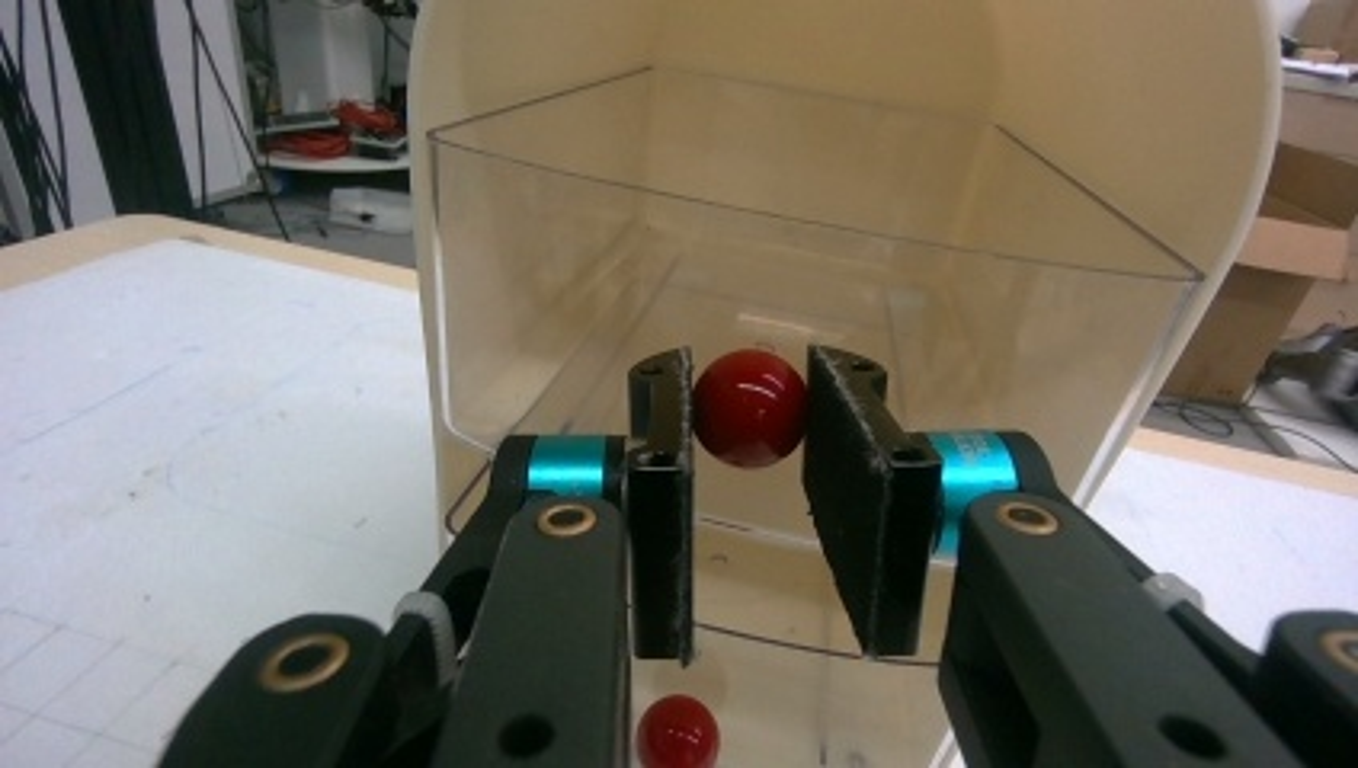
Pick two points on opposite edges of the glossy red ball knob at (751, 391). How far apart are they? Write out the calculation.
Real size ≈ 1.6 cm
Edges: (751, 350), (751, 465)
Size in the image = 465 - 350 = 115 px
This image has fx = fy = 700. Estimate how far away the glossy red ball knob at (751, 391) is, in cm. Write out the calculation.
Depth = focal length × real size / size in the image = 700 × 1.6 / 115 = 9.7 cm
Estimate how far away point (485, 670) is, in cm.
5.1
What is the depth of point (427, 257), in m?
0.128
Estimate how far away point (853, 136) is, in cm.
23.9
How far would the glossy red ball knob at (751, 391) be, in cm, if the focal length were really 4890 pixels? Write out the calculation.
Depth = focal length × real size / size in the image = 4890 × 1.6 / 115 = 68.0 cm
